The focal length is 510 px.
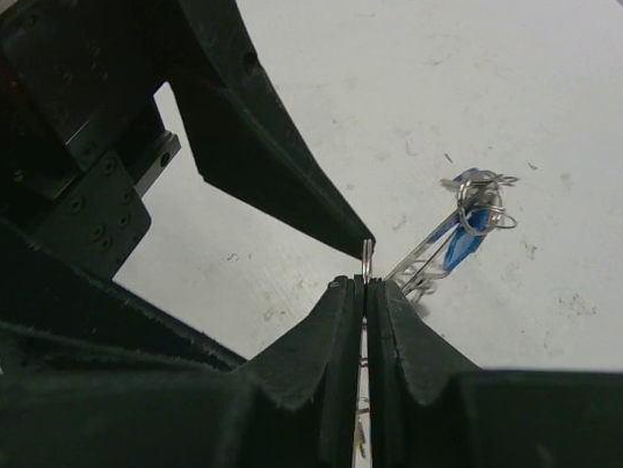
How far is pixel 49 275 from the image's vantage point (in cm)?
11.8

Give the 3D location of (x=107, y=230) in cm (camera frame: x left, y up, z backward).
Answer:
(6.5, 0.1, -17.1)

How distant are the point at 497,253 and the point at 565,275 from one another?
0.233 ft

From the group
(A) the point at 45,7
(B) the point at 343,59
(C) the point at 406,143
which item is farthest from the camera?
(B) the point at 343,59

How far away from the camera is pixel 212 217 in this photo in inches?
18.77

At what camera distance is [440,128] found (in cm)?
52.3

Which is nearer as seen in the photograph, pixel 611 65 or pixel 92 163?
pixel 92 163

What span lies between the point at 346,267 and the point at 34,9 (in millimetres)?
369

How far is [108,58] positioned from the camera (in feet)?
0.45

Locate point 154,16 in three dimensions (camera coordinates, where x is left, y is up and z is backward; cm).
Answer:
(4.1, 5.8, -13.8)

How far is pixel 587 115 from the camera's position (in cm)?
54.0

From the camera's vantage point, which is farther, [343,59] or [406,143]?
[343,59]

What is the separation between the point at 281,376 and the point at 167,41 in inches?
4.18

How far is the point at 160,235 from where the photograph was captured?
469mm

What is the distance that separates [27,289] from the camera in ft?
0.38

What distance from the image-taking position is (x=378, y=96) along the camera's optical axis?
0.54 metres

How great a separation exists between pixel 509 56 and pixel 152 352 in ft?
1.85

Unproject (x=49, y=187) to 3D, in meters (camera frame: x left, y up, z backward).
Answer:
(0.072, 0.013, -0.148)

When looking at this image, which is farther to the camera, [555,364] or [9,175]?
[555,364]

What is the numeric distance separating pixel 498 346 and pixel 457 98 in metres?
0.27

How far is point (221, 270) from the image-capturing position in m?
0.46

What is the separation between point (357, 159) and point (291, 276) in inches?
5.44

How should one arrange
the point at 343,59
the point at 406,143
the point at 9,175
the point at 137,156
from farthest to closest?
the point at 343,59 → the point at 406,143 → the point at 137,156 → the point at 9,175
